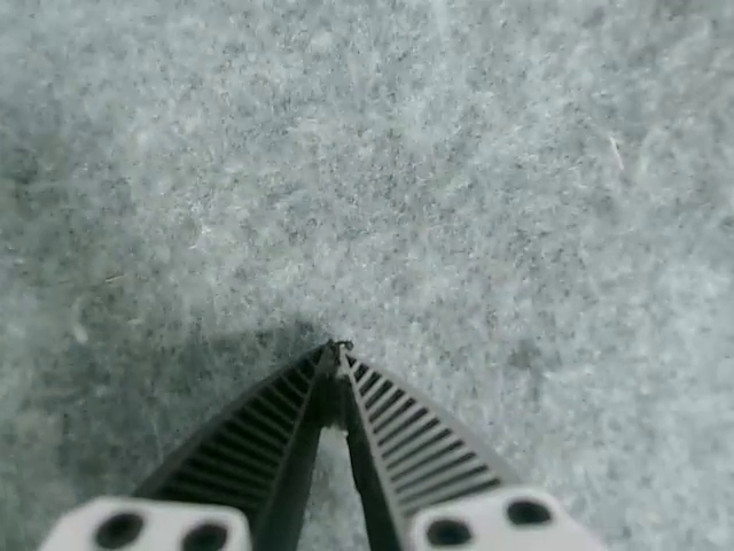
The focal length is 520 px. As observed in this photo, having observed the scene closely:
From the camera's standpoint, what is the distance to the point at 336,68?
139 mm

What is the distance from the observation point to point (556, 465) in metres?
0.125

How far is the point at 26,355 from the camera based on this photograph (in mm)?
142

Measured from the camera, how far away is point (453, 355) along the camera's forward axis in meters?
0.129

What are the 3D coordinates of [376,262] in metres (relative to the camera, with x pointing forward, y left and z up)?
(0.134, -0.002, 0.003)

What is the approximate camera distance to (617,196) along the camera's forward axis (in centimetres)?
12.8

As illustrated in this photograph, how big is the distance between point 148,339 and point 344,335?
0.053m

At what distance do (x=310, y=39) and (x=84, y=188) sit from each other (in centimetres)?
7.5

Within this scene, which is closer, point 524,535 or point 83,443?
point 524,535

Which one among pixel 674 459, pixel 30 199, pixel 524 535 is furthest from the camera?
pixel 30 199

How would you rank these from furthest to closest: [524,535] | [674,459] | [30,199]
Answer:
[30,199] > [674,459] > [524,535]

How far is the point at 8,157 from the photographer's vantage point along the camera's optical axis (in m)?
0.148

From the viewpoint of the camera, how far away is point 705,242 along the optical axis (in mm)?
125

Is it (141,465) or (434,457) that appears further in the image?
(141,465)

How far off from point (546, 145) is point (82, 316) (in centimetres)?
13.1

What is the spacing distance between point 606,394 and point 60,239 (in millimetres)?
149

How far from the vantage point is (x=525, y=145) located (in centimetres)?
13.2

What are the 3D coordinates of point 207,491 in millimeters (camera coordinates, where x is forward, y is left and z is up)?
(83, 26, -35)

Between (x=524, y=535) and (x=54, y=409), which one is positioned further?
(x=54, y=409)

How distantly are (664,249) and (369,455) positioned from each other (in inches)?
3.49

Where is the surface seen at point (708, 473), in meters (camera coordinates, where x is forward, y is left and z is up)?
(0.122, -0.080, -0.047)

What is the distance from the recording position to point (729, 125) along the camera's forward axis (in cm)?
12.7
